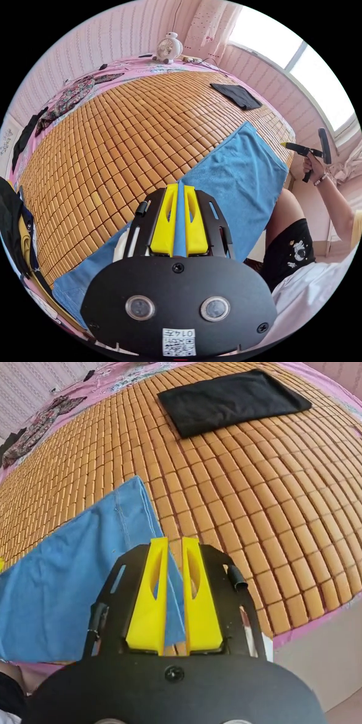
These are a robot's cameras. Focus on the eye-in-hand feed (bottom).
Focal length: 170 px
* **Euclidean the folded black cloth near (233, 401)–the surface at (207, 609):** 403 millimetres.
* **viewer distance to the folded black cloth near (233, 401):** 284 millimetres.
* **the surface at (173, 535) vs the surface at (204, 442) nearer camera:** The surface at (173, 535).
